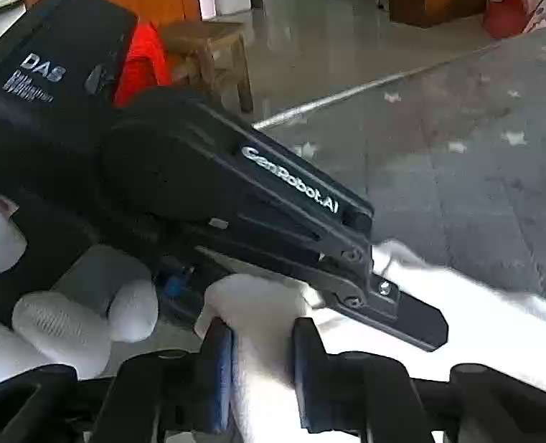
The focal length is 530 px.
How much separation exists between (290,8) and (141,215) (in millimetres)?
4121

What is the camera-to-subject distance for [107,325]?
16.1 centimetres

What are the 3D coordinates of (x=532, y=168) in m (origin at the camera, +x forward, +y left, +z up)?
(0.383, -0.204, 0.040)

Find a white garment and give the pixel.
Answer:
(511, 337)

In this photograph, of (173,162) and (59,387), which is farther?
(173,162)

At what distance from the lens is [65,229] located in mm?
167

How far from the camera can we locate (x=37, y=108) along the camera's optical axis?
15.3 cm

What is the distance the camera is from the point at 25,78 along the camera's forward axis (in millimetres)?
153

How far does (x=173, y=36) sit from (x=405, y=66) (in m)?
1.28

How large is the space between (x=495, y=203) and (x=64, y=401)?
0.33 metres

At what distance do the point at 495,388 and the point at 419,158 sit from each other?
1.152ft

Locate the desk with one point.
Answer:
[511,165]

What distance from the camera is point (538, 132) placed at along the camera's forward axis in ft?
1.43

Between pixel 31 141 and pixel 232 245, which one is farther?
pixel 232 245

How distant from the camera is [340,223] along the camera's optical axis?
6.50 inches

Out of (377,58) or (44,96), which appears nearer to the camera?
(44,96)

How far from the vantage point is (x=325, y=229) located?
0.16 meters

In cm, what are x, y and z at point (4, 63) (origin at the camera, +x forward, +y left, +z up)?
(14.9, 8.5, 5.0)

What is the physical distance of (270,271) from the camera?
0.586 feet
